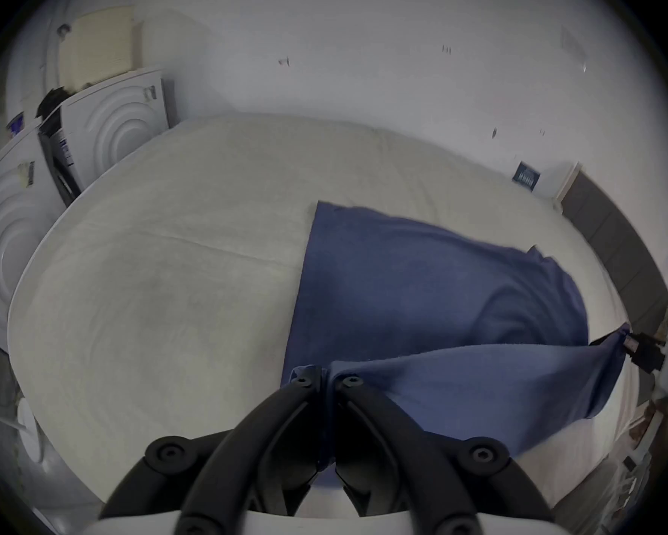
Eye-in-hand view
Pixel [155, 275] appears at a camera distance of 206mm.
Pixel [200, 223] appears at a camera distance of 268mm.
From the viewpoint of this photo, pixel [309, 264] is 248mm away.
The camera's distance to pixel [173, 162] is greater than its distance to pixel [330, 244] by 115mm.
